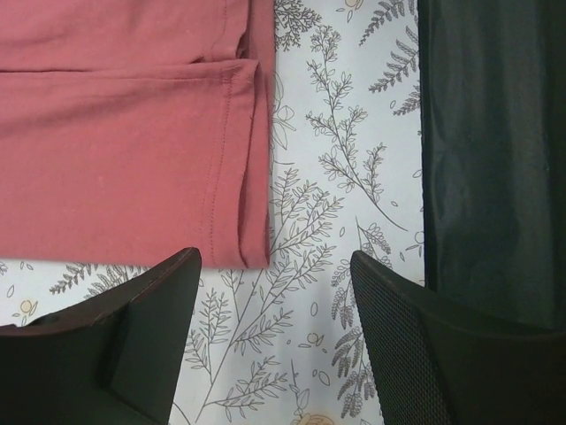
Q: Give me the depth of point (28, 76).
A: 22.2 cm
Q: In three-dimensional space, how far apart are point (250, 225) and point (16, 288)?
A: 15.7 cm
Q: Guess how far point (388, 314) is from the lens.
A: 9.8 cm
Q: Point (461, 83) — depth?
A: 19.8 cm
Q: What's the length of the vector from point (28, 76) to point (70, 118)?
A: 4.0 cm
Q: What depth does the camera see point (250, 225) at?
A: 19.3 cm
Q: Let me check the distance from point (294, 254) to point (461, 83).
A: 13.7 cm
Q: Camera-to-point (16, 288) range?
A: 21.6 cm
